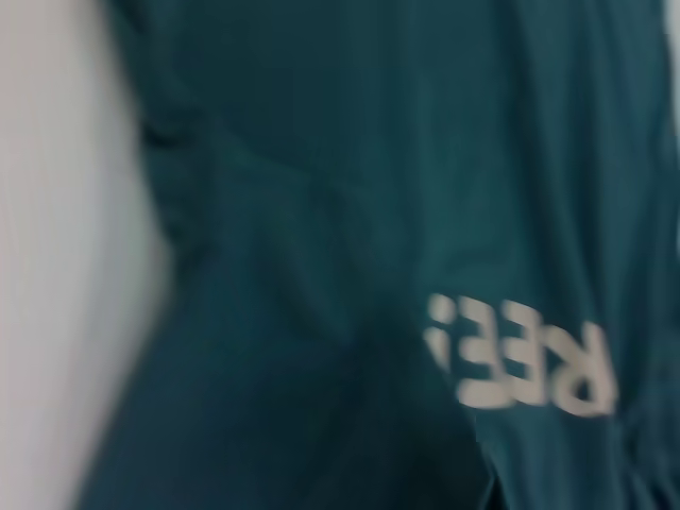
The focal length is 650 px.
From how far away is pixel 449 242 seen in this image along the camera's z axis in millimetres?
331

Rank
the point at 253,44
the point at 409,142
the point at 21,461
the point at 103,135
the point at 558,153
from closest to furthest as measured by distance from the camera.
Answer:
the point at 21,461 → the point at 103,135 → the point at 253,44 → the point at 409,142 → the point at 558,153

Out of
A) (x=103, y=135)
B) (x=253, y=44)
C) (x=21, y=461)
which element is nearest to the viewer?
(x=21, y=461)

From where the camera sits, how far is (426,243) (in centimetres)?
31.8

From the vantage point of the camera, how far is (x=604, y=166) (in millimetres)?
445

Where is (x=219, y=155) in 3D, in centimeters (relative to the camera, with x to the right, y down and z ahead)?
(-4.4, -4.0, 24.9)

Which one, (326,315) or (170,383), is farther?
(326,315)

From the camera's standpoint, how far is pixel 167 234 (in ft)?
0.78

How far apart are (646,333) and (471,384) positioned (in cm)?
17.6

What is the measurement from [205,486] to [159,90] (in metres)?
0.14

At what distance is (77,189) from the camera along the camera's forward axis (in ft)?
0.71

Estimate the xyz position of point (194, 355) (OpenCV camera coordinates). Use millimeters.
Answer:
(-47, 33, 221)

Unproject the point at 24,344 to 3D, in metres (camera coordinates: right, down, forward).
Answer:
(-0.093, 0.026, 0.197)

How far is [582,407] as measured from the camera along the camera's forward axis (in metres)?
0.37

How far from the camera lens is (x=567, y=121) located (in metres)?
0.43

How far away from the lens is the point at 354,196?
294 millimetres

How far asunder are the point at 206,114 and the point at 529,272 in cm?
21.0

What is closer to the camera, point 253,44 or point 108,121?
point 108,121

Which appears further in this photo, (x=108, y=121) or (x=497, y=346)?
(x=497, y=346)

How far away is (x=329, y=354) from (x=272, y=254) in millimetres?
46

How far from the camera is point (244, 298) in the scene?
0.24 m

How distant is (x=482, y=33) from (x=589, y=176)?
0.12m

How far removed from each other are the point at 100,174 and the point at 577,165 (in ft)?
1.03
